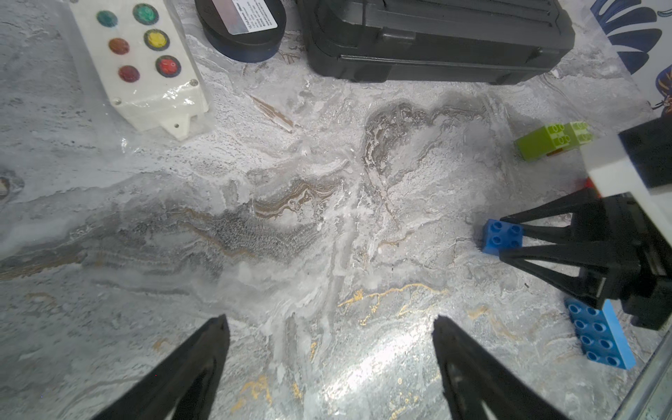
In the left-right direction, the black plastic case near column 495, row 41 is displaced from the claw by 17.8 cm right.
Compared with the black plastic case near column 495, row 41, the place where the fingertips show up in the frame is lower.
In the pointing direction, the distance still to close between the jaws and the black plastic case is 23.5 cm.
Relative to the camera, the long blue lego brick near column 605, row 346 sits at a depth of 25.2 cm.
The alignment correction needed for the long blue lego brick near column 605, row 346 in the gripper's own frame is 29.5 cm right and 15.9 cm down.
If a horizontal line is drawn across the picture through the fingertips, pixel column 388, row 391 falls below it.
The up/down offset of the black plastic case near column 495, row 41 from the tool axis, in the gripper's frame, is 11.5 cm up.
